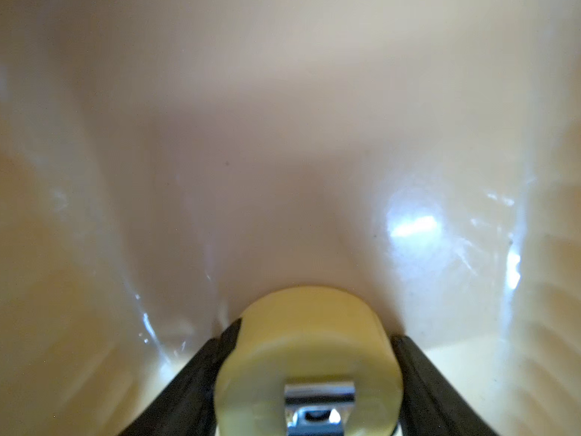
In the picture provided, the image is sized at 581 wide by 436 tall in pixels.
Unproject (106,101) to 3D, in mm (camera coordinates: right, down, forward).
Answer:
(-45, -27, 64)

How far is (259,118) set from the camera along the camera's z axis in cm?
6.4

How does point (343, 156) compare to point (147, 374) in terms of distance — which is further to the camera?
point (147, 374)

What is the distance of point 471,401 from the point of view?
101 millimetres

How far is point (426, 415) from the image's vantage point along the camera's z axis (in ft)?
0.216

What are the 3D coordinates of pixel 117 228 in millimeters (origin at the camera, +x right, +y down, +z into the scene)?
(-51, 3, 78)

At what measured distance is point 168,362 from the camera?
97 millimetres

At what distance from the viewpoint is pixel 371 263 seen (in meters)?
0.079

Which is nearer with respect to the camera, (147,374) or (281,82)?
(281,82)

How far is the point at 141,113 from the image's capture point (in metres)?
0.065

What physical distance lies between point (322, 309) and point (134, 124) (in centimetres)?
6.9

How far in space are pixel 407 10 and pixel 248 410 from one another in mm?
102

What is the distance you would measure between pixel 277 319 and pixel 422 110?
0.213ft

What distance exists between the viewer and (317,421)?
0.070 m

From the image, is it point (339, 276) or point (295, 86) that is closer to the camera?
point (295, 86)

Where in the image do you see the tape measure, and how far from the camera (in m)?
(306, 355), 0.066 m

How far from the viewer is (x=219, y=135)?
66 mm

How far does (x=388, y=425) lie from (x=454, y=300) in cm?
4.2
